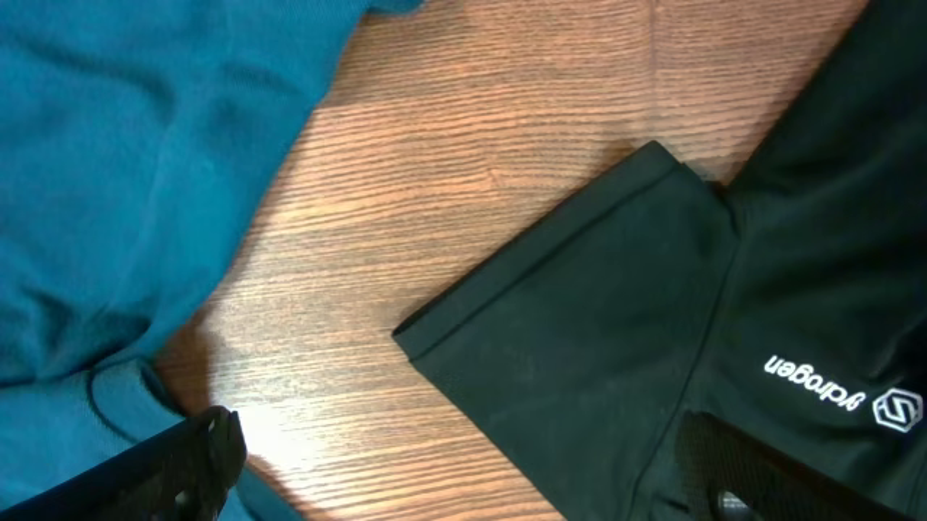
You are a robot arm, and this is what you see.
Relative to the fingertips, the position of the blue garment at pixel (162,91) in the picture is higher.
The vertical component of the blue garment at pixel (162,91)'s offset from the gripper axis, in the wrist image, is 5.4 cm up.
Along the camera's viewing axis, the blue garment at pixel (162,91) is 19.6 cm out.
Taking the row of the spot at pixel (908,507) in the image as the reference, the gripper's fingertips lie above it.
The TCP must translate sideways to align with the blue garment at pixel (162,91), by 12.6 cm to the left.
